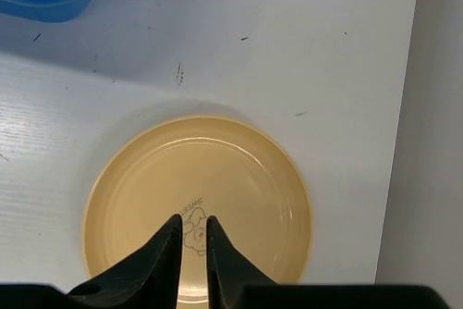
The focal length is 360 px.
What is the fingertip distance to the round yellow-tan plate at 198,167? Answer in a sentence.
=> The separation between the fingertips and the round yellow-tan plate at 198,167 measures 17.1 cm.
